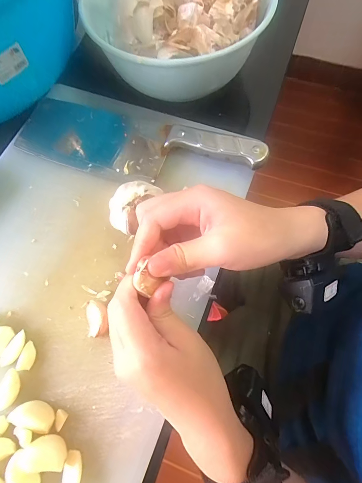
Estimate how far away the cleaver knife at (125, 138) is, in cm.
30.3
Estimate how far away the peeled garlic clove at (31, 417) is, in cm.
21.7
